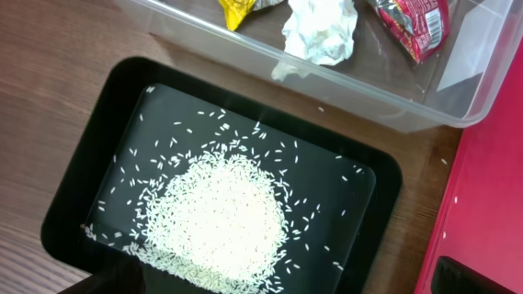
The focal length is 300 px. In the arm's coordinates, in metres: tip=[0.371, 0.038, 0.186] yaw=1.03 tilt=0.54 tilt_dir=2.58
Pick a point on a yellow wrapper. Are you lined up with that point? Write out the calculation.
Yellow wrapper: at (233, 14)
Where the gripper would land: (286, 218)
Error right in the image ≈ -0.055 m
Error up in the image ≈ 0.196 m
Image right, in the arm's axes = (cos(yaw), sin(yaw)) = (cos(1.03), sin(1.03)) = (0.515, 0.857)
Image up, in the arm's axes = (-sin(yaw), cos(yaw)) = (-0.857, 0.515)
Move = error right × image right + error up × image up = -0.055 × (0.515, 0.857) + 0.196 × (-0.857, 0.515) = (-0.196, 0.054) m
Goal = tip + move = (0.371, 0.038) + (-0.196, 0.054) = (0.175, 0.092) m
Length of the move = √((-0.196)² + 0.054²) = 0.203 m
Lined up (within 0.02 m)? 0.203 ≥ 0.02, so no
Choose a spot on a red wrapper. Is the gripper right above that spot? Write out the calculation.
Red wrapper: at (415, 18)
Where the gripper would land: (286, 218)
Error right in the image ≈ 0.108 m
Error up in the image ≈ 0.174 m
Image right, in the arm's axes = (cos(yaw), sin(yaw)) = (cos(1.03), sin(1.03)) = (0.515, 0.857)
Image up, in the arm's axes = (-sin(yaw), cos(yaw)) = (-0.857, 0.515)
Move = error right × image right + error up × image up = 0.108 × (0.515, 0.857) + 0.174 × (-0.857, 0.515) = (-0.093, 0.182) m
Goal = tip + move = (0.371, 0.038) + (-0.093, 0.182) = (0.278, 0.220) m
Length of the move = √((-0.093)² + 0.182²) = 0.204 m
Lined up (within 0.02 m)? 0.204 ≥ 0.02, so no
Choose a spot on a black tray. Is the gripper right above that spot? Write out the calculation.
Black tray: at (138, 73)
Where the gripper would land: (286, 218)
Error right in the image ≈ -0.137 m
Error up in the image ≈ 0.131 m
Image right, in the arm's axes = (cos(yaw), sin(yaw)) = (cos(1.03), sin(1.03)) = (0.515, 0.857)
Image up, in the arm's axes = (-sin(yaw), cos(yaw)) = (-0.857, 0.515)
Move = error right × image right + error up × image up = -0.137 × (0.515, 0.857) + 0.131 × (-0.857, 0.515) = (-0.183, -0.050) m
Goal = tip + move = (0.371, 0.038) + (-0.183, -0.050) = (0.188, -0.012) m
Length of the move = √((-0.183)² + (-0.050)²) = 0.190 m
Lined up (within 0.02 m)? 0.190 ≥ 0.02, so no
